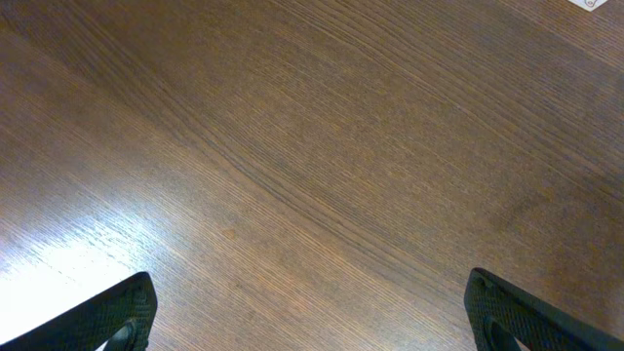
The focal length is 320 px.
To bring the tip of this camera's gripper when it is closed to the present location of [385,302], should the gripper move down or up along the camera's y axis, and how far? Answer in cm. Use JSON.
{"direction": "down", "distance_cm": 8.8}

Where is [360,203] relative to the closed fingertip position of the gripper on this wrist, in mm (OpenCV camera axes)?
(47, -7, 212)

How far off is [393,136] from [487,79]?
10.2 cm

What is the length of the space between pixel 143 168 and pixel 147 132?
3.8 cm

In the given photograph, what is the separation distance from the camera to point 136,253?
0.33 metres

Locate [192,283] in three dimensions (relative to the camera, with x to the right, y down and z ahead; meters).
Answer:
(-0.124, 0.111, 0.326)

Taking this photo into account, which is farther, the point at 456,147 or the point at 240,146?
the point at 240,146

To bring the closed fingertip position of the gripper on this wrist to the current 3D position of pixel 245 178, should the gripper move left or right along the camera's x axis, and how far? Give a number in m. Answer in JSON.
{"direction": "left", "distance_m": 0.067}

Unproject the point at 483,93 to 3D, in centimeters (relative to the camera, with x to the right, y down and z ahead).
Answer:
(16.0, -7.8, 29.5)

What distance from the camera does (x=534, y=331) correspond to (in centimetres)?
6.8

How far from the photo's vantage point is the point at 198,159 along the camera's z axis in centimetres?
32.6

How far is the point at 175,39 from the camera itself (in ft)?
1.08

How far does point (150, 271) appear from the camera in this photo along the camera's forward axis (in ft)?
1.09

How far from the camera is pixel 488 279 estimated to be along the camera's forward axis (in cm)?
8.7

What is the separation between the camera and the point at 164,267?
33.0 cm

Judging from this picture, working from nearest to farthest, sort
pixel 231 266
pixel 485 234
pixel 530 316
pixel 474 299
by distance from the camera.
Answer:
pixel 530 316 → pixel 474 299 → pixel 485 234 → pixel 231 266

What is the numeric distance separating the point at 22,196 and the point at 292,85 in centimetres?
32.5

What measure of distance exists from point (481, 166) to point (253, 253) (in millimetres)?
235

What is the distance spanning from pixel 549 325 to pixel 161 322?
0.36 meters

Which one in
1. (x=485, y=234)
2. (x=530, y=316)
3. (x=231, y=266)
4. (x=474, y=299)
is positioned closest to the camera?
(x=530, y=316)

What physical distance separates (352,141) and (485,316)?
9.24 inches

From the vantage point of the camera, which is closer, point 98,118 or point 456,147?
point 456,147

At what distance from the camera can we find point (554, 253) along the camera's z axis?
287mm

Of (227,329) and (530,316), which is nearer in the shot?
(530,316)

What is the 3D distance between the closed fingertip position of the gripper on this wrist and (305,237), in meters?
0.22

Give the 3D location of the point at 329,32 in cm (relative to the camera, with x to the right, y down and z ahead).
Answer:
(1.6, -14.2, 31.2)

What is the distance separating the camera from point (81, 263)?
34.1 centimetres
